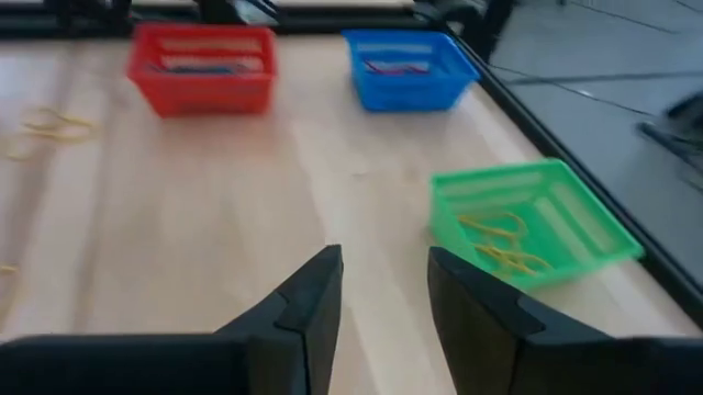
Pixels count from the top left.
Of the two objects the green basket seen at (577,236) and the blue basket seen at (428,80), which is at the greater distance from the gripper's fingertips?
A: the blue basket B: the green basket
A: the blue basket
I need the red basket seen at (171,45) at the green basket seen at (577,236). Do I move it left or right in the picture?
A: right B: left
A: right
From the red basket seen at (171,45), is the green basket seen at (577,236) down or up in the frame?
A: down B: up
A: down
